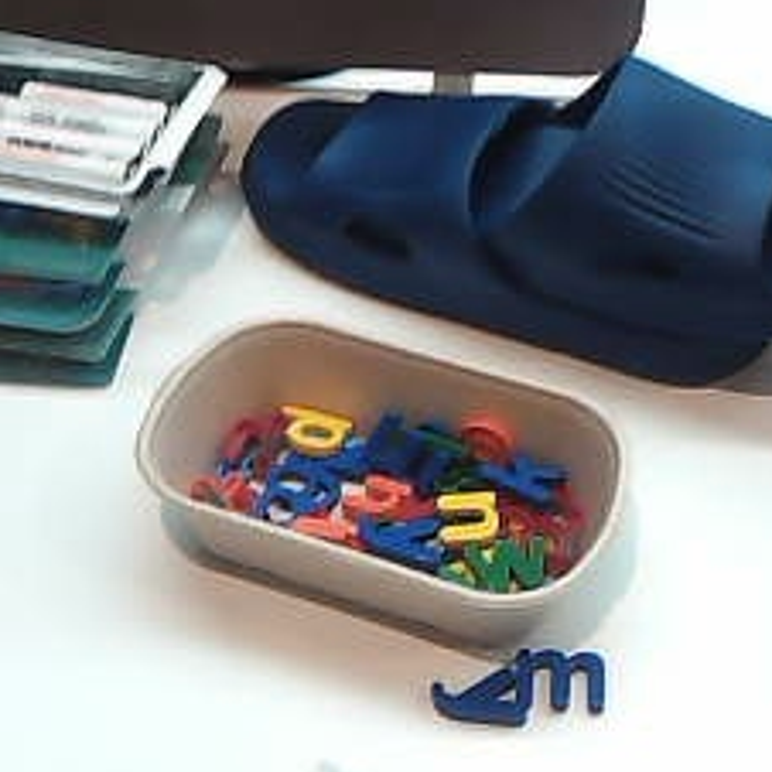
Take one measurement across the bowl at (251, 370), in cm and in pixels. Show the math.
Real size: about 11.1 cm
Edge pixels: (340, 606), (423, 356)
Size in the image = sqrt((423 - 340)^2 + (606 - 356)^2) = 263 px
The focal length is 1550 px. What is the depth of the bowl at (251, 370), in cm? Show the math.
Depth = focal length * real size / size in the image = 1550 * 11.1 / 263 = 65.4 cm
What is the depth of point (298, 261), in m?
0.757
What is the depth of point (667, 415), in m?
0.690
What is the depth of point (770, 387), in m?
0.706
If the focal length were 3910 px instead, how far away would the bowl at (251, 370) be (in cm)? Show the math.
Depth = focal length * real size / size in the image = 3910 * 11.1 / 263 = 165.0 cm
